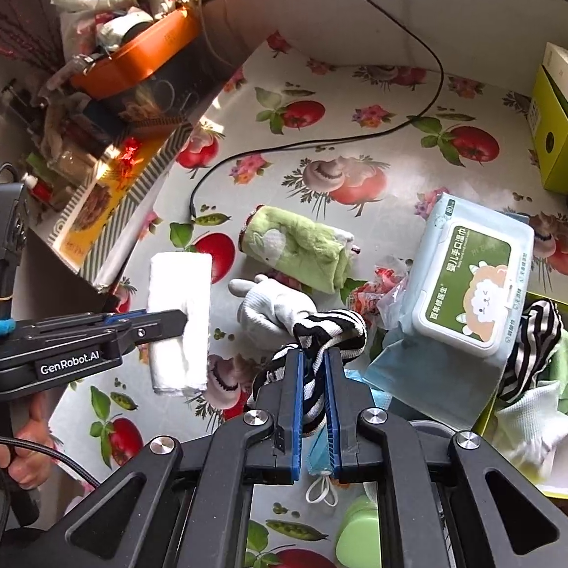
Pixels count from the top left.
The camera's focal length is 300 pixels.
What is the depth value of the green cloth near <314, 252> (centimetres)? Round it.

Roughly 26 cm.

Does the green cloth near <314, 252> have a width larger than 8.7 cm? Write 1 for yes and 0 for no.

0

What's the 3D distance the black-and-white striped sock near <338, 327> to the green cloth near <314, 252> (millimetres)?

Roughly 144 mm.

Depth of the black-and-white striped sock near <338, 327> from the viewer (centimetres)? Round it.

Roughly 12 cm.

